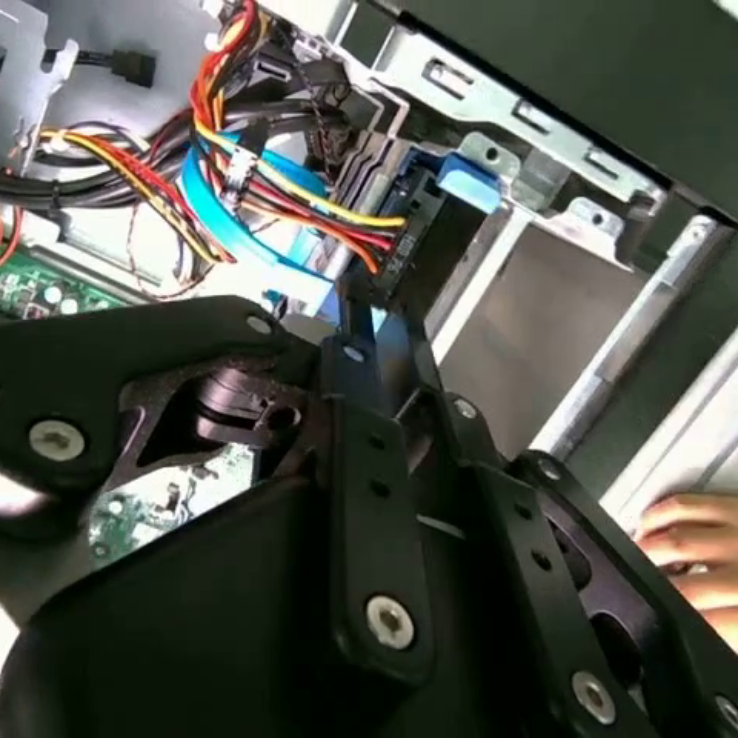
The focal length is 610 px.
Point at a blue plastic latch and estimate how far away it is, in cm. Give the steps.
Pixel: (463, 180)
Edges: (442, 168), (500, 199)
Span in pixels = √((500 − 442)² + (199 − 168)²) = 66 px
True span ≈ 1.8 cm
Distance from the camera = focal length × true span ÷ span in pixels = 610 × 1.8 ÷ 66 = 16.6 cm
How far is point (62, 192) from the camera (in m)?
0.254
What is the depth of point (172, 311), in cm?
10.4
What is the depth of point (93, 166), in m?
0.294
